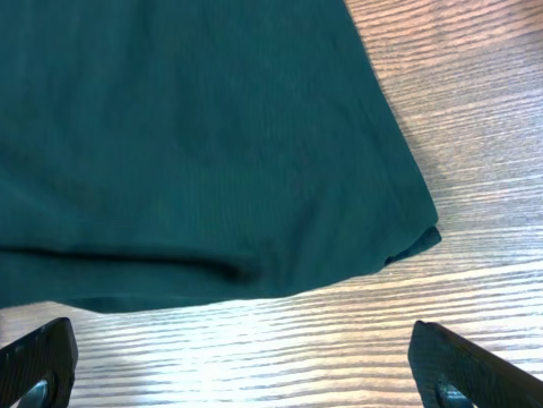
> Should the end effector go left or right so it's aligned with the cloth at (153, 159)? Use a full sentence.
Aligning the TCP with the cloth at (153, 159) requires a shift to the left.
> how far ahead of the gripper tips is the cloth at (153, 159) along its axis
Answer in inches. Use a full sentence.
The forward distance from the fingertips along the gripper's axis to the cloth at (153, 159) is 6.8in.
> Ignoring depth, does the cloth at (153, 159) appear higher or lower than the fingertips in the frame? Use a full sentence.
In the frame, the cloth at (153, 159) appears higher than the fingertips.
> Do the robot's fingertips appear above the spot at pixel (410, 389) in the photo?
Yes.
